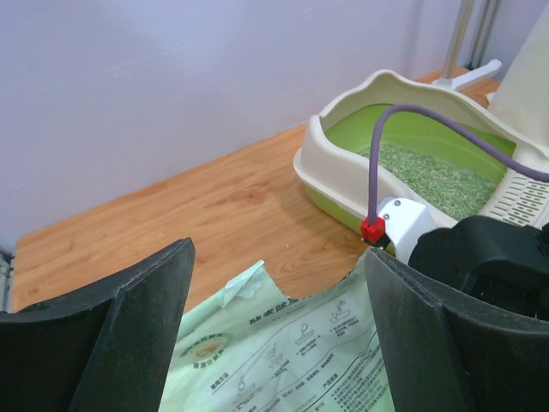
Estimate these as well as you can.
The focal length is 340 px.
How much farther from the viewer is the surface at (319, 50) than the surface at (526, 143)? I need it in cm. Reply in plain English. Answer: Approximately 20.1 centimetres.
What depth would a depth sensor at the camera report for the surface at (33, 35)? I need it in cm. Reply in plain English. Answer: Close to 46.1 centimetres.
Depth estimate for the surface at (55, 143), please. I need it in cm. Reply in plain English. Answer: Looks like 55.9 centimetres.
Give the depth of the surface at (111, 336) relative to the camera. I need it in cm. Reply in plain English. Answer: 7.9 centimetres or so.
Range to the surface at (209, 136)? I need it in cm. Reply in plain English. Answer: Roughly 68.8 centimetres.
